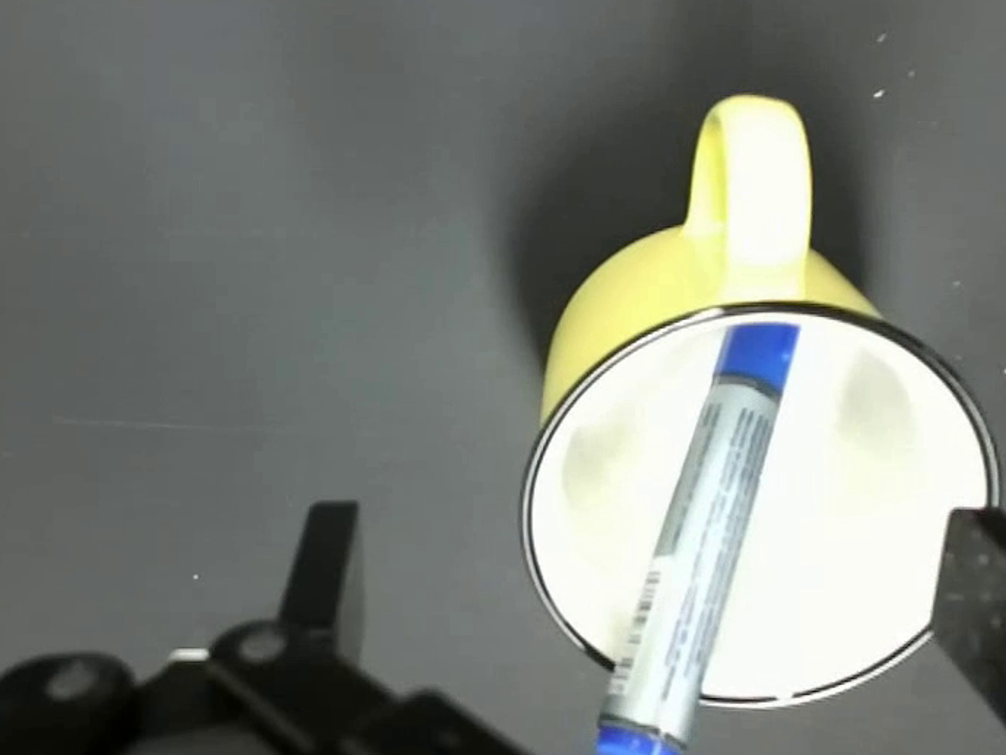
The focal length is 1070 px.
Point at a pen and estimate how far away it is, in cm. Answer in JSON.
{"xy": [705, 541], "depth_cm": 21.7}
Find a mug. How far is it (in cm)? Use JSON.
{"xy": [634, 301], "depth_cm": 23.5}
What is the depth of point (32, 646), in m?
0.370
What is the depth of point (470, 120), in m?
0.280
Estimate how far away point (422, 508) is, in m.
0.332
